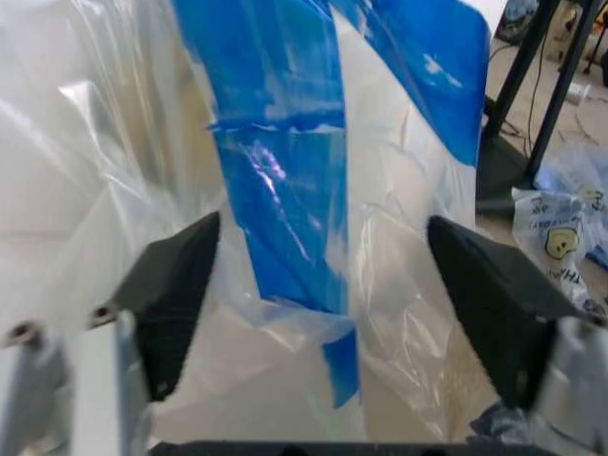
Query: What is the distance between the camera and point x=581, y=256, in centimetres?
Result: 94.2 cm
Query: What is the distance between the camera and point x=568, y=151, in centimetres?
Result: 115.7 cm
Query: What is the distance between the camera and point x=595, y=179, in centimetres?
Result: 104.0 cm
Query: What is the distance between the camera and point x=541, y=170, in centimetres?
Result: 110.6 cm
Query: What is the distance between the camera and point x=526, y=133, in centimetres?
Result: 142.4 cm
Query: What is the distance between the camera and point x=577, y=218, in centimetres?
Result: 92.5 cm
